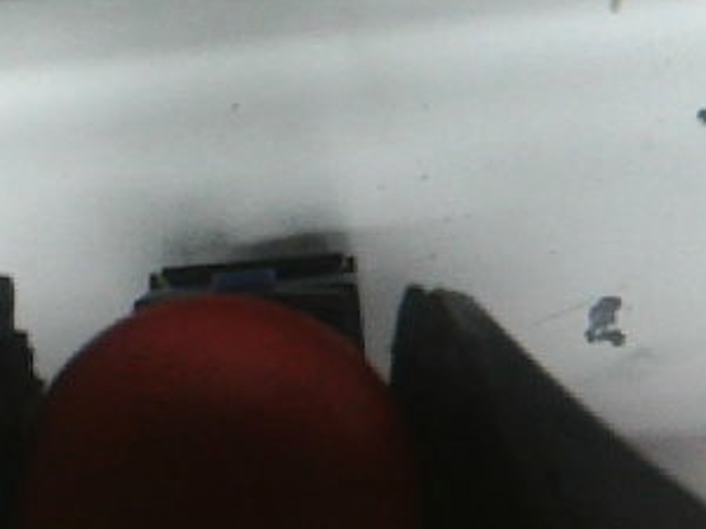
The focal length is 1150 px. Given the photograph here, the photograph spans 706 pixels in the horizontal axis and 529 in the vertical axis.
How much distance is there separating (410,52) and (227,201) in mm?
38

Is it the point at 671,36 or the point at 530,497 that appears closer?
the point at 530,497

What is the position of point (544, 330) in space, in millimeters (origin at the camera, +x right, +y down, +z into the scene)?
(30, 10, 188)

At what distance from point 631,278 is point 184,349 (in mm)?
102

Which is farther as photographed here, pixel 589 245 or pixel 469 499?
pixel 589 245

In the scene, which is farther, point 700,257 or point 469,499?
point 700,257

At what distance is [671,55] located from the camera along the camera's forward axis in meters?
0.188

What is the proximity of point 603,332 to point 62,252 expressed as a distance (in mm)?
85

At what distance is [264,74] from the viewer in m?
0.181

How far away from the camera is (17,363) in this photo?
11.2 cm

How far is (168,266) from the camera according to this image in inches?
7.13

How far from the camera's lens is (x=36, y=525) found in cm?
10.4

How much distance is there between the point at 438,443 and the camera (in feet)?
0.369

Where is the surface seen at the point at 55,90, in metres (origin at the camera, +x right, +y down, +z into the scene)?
(-0.047, -0.027, 0.178)

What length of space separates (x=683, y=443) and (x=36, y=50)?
117 mm

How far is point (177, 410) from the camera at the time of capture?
103 millimetres

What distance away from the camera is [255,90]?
0.181m

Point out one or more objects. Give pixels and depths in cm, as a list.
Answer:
- red button [222, 499]: 10.3 cm
